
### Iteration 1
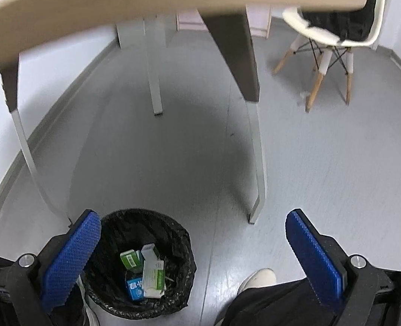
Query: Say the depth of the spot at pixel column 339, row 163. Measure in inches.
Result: Depth: 35.5 inches.
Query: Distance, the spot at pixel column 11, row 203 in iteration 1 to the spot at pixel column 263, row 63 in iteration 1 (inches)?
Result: They're about 65.1 inches apart.
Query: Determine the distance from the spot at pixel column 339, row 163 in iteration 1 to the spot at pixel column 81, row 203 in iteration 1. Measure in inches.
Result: Approximately 43.1 inches.

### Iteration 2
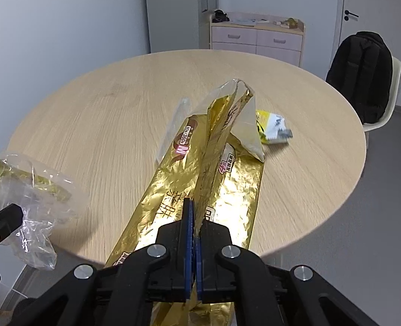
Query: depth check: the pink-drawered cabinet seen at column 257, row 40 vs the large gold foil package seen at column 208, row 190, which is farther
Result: That's the pink-drawered cabinet.
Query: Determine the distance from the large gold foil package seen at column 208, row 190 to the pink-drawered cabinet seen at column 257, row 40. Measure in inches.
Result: They're about 73.2 inches apart.

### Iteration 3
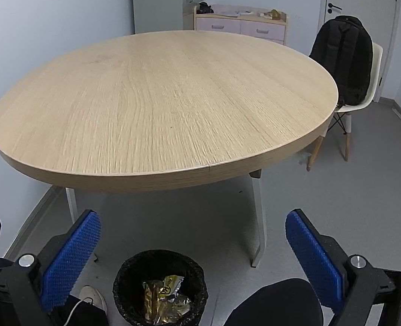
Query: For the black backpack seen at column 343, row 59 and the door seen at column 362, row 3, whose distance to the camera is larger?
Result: Farther: the door
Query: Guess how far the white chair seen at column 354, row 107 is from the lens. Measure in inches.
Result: That's 38.3 inches.
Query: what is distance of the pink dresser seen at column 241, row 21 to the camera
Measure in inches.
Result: Roughly 63.4 inches from the viewpoint.
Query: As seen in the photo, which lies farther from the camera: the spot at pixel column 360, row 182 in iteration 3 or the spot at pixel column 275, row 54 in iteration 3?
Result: the spot at pixel column 360, row 182 in iteration 3
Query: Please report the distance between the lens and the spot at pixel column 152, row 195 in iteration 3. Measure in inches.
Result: Roughly 44.5 inches from the viewpoint.
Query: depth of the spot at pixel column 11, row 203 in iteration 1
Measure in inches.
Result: Maybe 29.9 inches.
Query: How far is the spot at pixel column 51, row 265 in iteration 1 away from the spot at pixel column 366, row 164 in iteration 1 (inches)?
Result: The distance is about 46.9 inches.
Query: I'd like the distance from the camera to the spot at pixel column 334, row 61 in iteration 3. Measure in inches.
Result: 36.2 inches from the camera.
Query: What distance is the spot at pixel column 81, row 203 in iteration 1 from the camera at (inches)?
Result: Looks like 31.0 inches.
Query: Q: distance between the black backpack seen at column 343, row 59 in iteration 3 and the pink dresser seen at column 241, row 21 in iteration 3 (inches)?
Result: Estimated: 41.3 inches.
